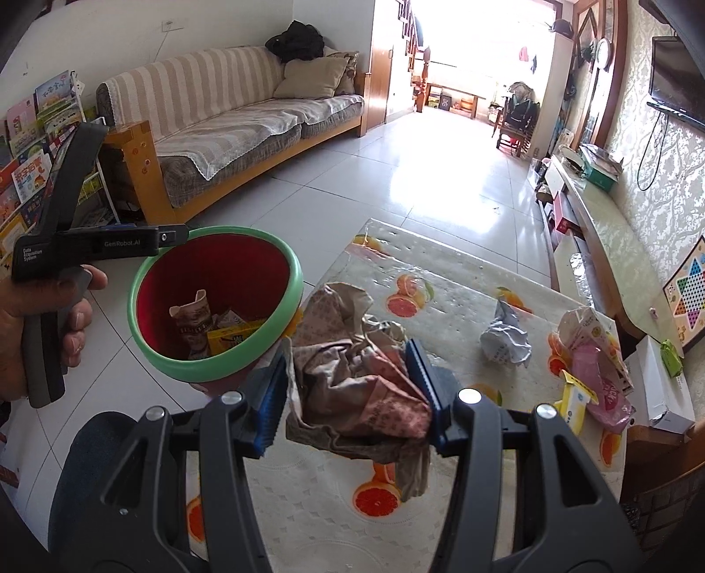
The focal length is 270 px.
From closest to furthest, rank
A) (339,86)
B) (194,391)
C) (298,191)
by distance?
(194,391) → (298,191) → (339,86)

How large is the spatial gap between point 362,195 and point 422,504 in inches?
53.73

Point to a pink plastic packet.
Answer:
(599, 378)

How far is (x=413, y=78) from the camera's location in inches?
109.02

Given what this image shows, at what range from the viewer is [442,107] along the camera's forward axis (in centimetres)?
380.4

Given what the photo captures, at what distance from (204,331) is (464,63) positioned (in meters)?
4.832

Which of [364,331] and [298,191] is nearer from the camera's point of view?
[364,331]

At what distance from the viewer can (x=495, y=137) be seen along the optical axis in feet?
9.038

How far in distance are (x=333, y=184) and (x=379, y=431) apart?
150.1 cm

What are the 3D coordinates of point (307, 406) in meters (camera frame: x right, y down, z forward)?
(-0.016, 0.048, 0.091)

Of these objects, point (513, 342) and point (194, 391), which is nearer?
point (513, 342)

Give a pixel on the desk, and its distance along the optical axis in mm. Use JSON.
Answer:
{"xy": [440, 281], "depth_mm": 372}

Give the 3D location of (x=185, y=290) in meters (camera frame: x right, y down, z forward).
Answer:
(-0.271, 0.023, 0.388)

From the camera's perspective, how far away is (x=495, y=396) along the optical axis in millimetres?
253

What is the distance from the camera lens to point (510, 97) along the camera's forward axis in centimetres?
209.1

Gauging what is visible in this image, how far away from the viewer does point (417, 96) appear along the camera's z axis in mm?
3151

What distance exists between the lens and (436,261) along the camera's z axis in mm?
403

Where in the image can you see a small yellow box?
[575, 401]

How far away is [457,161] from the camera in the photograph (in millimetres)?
1944

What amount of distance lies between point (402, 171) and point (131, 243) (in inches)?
68.46
